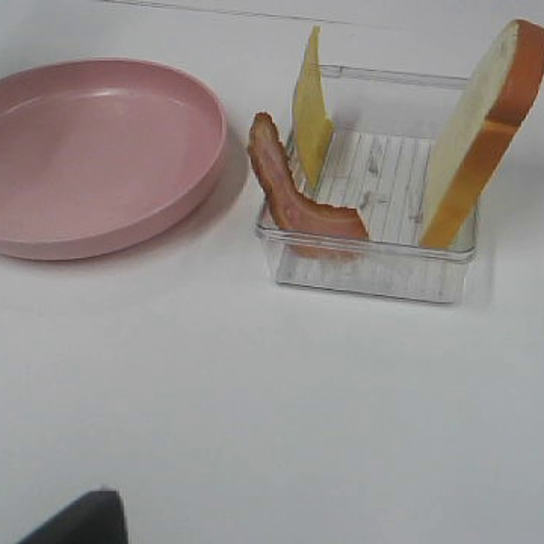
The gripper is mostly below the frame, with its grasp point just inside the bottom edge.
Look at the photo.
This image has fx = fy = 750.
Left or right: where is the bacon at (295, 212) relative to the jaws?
I'm going with left.
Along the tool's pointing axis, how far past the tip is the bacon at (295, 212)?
That'd be 36 cm.
